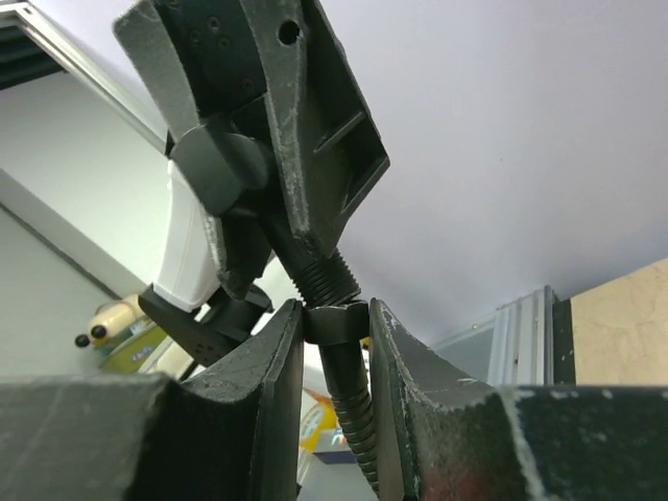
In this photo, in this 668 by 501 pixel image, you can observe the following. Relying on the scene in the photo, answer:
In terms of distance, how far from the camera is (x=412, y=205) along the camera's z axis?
62.8 centimetres

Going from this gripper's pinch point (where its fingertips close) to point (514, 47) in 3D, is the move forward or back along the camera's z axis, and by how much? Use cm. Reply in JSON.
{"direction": "forward", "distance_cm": 30.2}

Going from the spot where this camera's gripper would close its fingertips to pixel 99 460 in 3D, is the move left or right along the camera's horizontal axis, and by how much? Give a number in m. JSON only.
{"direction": "left", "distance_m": 0.016}

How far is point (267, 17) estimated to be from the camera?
0.434 ft

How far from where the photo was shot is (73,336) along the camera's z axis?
2.226 m

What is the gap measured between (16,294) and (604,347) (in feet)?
8.728

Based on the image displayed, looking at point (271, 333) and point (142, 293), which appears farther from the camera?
point (142, 293)

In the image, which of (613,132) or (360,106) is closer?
(360,106)

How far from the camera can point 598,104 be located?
454mm

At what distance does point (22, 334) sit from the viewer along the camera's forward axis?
210.9 cm

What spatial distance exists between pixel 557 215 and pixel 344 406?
51.6 centimetres

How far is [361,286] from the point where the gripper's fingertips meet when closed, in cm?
62.7

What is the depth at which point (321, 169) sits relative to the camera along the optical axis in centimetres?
14.0

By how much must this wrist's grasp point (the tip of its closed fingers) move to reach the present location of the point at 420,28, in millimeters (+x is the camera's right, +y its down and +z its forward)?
(92, -284, 325)

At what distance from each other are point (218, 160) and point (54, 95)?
9.742 ft

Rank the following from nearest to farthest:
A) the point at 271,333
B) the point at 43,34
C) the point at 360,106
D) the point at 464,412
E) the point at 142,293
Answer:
the point at 464,412 → the point at 271,333 → the point at 360,106 → the point at 142,293 → the point at 43,34

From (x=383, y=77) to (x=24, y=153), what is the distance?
2.394 metres

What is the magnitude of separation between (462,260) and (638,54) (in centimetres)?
34.0

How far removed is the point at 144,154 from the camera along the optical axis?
2517 millimetres

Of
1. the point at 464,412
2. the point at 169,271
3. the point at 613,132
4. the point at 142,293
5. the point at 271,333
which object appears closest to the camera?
the point at 464,412

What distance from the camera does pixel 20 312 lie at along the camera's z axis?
2.146 m

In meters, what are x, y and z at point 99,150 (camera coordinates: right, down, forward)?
(-1.422, -0.621, 2.382)

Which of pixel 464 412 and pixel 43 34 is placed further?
pixel 43 34

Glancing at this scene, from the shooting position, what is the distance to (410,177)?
600 mm

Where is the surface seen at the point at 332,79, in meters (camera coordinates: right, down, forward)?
(-0.004, -0.065, 0.149)

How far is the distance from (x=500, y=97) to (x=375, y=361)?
47.2 centimetres

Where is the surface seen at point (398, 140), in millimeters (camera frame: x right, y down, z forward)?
(78, -162, 570)
